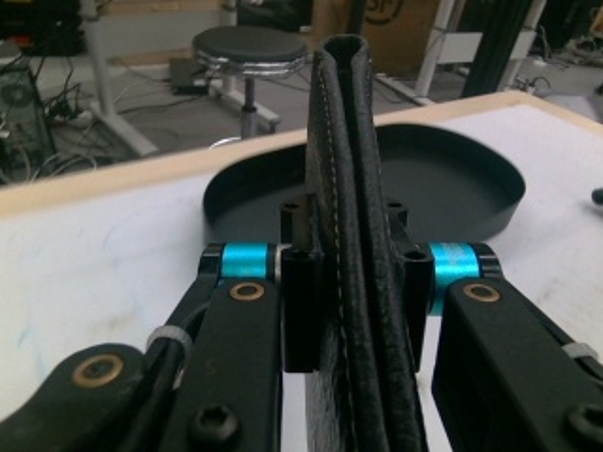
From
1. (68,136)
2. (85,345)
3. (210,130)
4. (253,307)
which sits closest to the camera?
(253,307)

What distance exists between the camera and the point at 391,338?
70 mm

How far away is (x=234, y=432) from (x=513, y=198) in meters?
0.37

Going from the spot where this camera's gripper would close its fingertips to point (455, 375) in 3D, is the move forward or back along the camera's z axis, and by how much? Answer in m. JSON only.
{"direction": "back", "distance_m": 0.041}

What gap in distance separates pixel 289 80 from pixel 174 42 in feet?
2.71

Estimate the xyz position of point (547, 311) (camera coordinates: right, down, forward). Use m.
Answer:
(0.169, 0.059, 0.279)

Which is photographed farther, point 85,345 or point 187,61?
point 187,61

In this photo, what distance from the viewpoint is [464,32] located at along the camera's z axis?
6.630 feet

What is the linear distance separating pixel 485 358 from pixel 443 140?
1.300ft

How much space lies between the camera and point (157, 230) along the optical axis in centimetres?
30.2

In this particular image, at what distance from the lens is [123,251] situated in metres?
0.28

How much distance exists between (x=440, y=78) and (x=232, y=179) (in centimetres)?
258.0

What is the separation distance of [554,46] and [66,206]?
3669 millimetres

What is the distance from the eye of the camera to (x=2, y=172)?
127.9cm

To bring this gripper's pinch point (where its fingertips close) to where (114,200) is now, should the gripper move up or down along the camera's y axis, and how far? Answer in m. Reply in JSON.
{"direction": "up", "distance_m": 0.028}

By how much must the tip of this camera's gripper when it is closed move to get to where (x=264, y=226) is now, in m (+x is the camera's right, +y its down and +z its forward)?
(-0.039, -0.007, 0.204)

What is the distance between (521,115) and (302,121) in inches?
57.31

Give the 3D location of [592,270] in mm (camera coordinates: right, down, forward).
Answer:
(230, 35, 319)

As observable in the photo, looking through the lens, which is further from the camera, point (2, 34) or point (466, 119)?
point (2, 34)

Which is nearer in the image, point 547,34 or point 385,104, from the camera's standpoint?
point 385,104

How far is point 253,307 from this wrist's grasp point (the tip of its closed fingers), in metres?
0.05

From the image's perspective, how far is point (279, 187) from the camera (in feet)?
1.17

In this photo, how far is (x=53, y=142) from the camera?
4.731 ft

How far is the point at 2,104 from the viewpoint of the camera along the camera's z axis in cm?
128.4

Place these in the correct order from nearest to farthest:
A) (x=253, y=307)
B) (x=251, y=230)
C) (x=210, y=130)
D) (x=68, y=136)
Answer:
(x=253, y=307) → (x=251, y=230) → (x=68, y=136) → (x=210, y=130)

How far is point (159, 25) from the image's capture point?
1598 millimetres

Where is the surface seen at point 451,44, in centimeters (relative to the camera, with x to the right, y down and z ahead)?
(75.0, -91.1, 203.5)
